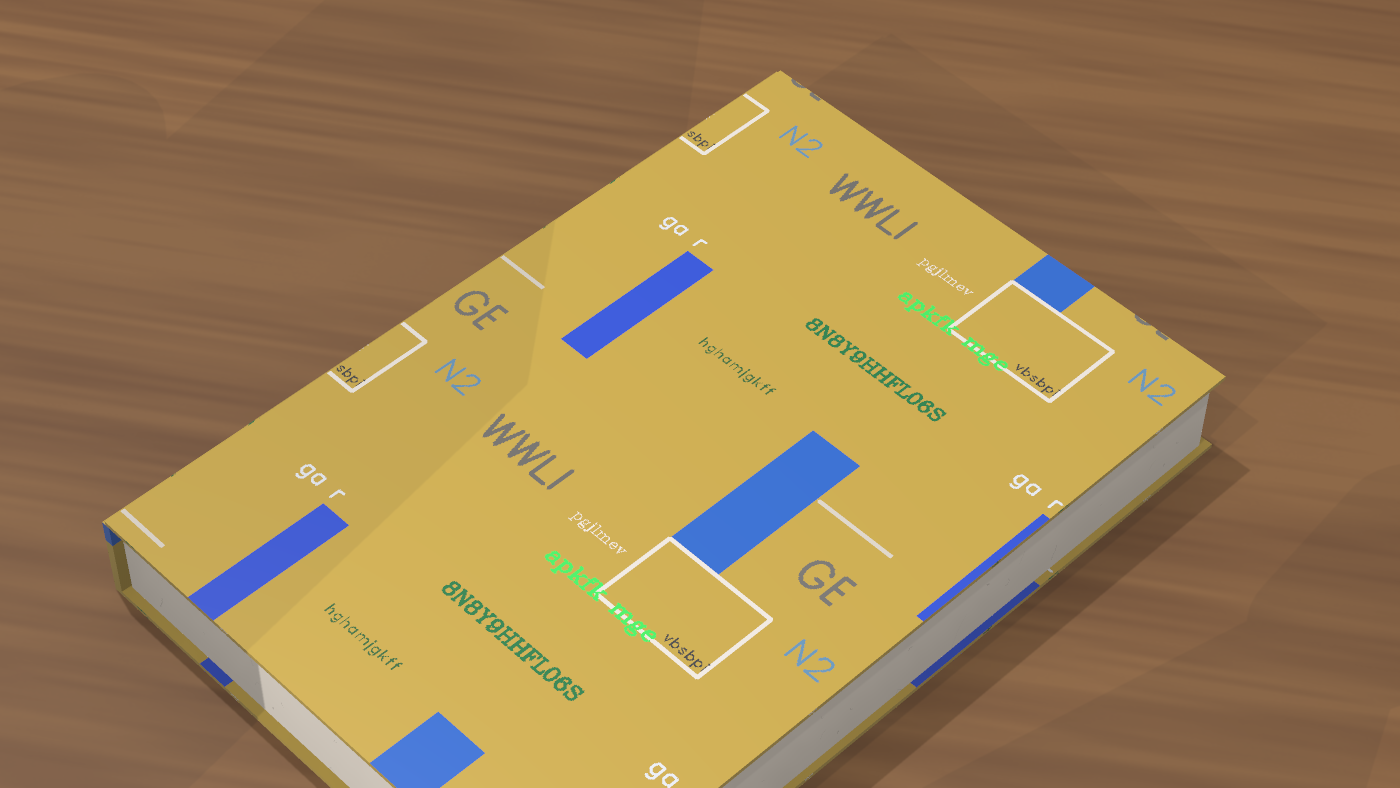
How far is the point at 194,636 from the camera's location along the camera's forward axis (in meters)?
0.559

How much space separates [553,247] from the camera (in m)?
0.602

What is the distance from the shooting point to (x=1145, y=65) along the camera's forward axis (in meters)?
0.668

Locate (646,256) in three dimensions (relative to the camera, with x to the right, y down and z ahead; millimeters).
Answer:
(-10, -26, 600)

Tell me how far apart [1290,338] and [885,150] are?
0.088 metres

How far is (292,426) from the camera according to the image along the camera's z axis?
571 mm

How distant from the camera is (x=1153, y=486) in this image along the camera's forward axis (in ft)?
1.931

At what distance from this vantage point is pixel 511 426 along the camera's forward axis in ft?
1.875

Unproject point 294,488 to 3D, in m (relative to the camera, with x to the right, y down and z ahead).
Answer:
(-0.072, 0.017, 0.561)

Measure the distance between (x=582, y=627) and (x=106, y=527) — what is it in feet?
0.288

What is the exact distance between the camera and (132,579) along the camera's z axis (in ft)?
1.862

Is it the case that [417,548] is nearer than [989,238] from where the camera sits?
Yes

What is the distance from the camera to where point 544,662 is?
1.758 ft

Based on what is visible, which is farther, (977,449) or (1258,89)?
(1258,89)

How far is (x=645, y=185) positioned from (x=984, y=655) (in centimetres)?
11.8

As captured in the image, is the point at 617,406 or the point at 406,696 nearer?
the point at 406,696

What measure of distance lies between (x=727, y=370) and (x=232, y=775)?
4.61 inches
